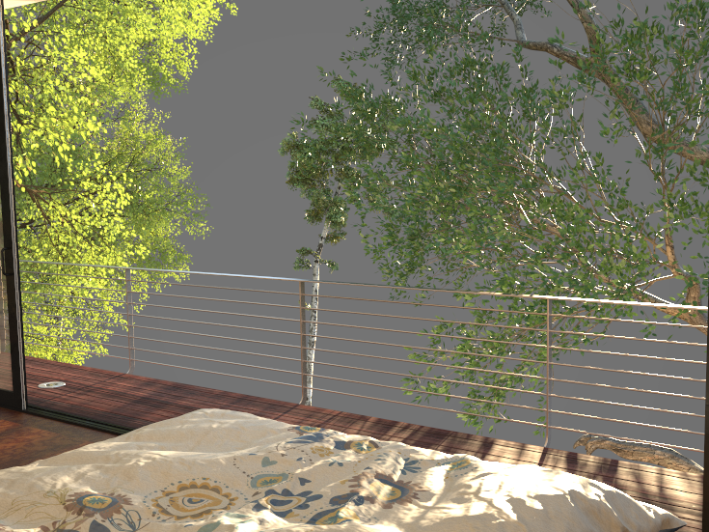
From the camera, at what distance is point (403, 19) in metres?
12.8

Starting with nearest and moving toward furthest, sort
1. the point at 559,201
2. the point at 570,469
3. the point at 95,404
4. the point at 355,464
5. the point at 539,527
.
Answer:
the point at 539,527 → the point at 355,464 → the point at 570,469 → the point at 95,404 → the point at 559,201

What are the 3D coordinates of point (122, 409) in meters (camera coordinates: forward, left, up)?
(5.25, 1.39, -0.87)

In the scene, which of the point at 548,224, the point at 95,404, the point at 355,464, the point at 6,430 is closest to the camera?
the point at 355,464

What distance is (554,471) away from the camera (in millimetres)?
2168

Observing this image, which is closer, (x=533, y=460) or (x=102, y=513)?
(x=102, y=513)

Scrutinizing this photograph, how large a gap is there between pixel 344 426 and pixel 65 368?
9.00 ft

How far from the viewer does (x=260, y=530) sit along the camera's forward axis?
74.1 inches

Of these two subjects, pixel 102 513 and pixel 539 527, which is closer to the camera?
pixel 539 527

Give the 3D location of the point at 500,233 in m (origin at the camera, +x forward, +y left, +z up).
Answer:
(7.00, -1.21, 0.27)

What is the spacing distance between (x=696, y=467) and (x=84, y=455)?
10771 millimetres

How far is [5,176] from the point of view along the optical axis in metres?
5.18

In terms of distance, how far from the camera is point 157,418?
503 cm

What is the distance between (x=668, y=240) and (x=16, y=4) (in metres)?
6.30

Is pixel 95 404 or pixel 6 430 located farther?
pixel 95 404

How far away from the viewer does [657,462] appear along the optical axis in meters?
11.7

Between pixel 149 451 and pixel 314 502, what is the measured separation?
60cm

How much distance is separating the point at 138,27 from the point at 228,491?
10.7 metres

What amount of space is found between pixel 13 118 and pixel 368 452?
42.0 feet

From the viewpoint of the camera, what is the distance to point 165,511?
6.72ft

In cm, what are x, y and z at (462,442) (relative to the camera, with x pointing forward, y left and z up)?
(439, -56, -92)

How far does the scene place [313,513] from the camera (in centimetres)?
201

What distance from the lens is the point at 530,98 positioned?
9.56m
